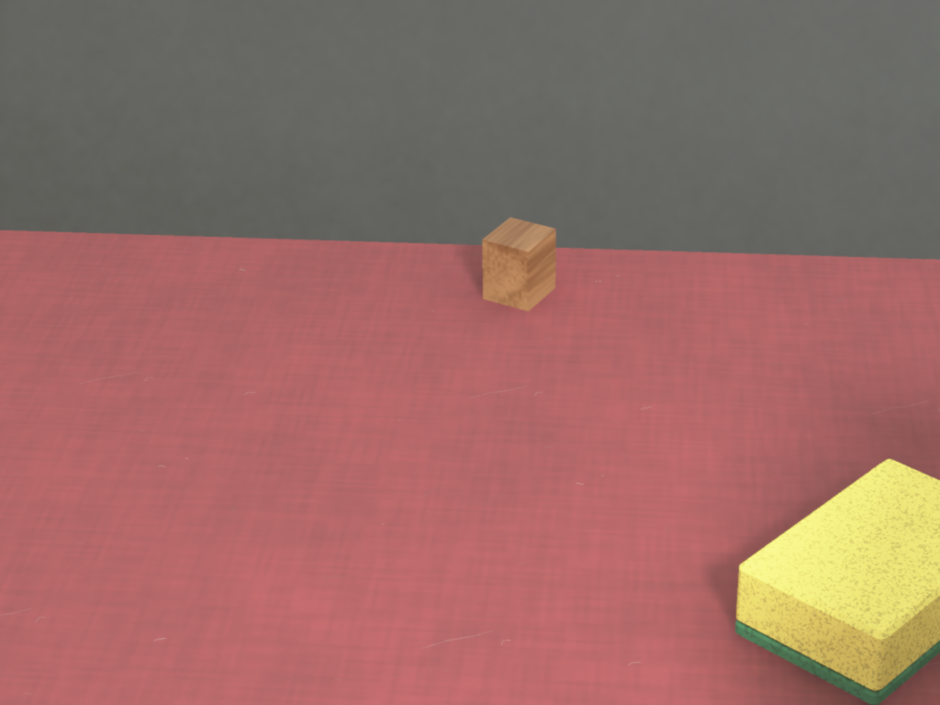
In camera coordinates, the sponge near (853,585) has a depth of 31 in.
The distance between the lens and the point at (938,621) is 31 in.
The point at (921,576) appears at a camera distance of 31 in.
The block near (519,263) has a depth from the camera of 41 in.
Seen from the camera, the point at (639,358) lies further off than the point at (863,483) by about 6 in.
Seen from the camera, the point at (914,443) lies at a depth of 37 in.
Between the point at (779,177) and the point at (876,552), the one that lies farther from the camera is the point at (779,177).
